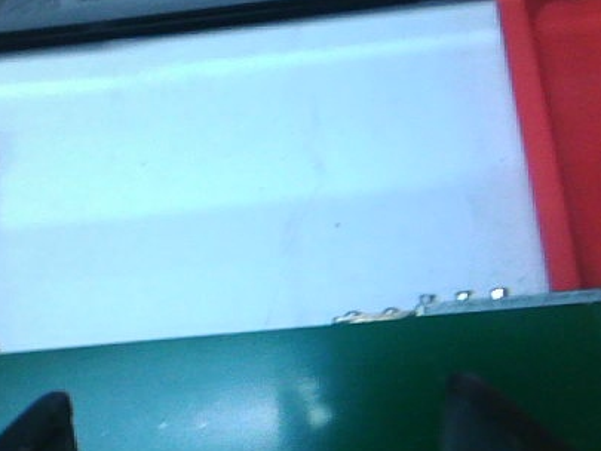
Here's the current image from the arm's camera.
[request] Please determine how far apart pixel (198, 22) and pixel (71, 193) are. Use inches.
[reply] 4.6 in
[request] Estimate depth: pixel (71, 193). Use inches.
[reply] 15.3 in
[request] Give the depth of pixel (423, 346) relative to the camera. Use inches.
[reply] 11.3 in
[request] distance camera pixel (2, 344)
Use inches.
[reply] 14.6 in
[request] At what distance from the camera does pixel (591, 181) appear? Use inches.
[reply] 14.4 in
[request] What's the distance from my viewpoint to pixel (198, 22)? Use inches.
[reply] 16.0 in
[request] Checking: how far is pixel (503, 223) from my camera right now? Use inches.
[reply] 14.4 in
[request] Pixel (30, 282) is how far from pixel (2, 344)? Use inches.
[reply] 1.4 in
